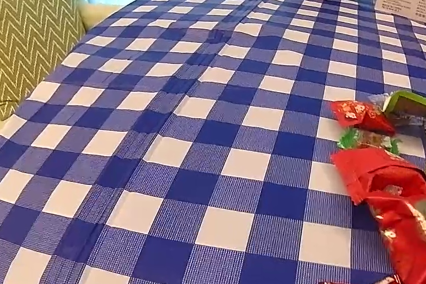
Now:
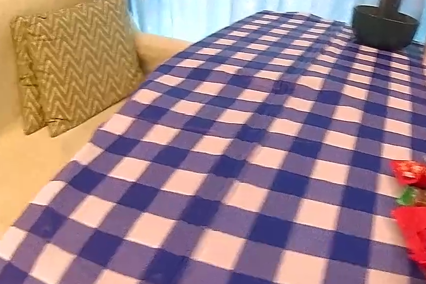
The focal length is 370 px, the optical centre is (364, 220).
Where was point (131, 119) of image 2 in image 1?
[57, 85]
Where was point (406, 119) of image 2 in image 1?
[352, 61]
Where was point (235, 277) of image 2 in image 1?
[152, 243]
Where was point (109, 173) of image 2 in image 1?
[31, 144]
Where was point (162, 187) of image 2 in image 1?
[82, 151]
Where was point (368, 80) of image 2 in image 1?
[312, 24]
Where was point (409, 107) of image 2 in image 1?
[356, 48]
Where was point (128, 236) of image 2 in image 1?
[44, 209]
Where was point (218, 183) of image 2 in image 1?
[139, 140]
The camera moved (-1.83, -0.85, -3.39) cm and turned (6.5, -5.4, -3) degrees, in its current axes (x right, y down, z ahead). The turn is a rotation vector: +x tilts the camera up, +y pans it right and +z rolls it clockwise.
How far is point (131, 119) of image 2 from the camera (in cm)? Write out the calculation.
In image 1: (57, 85)
Lens distortion: too large to triangulate
Depth by eye ≈ 30.2 cm
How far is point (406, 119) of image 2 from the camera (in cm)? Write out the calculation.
In image 1: (352, 61)
Lens distortion: too large to triangulate
Depth by eye ≈ 40.8 cm
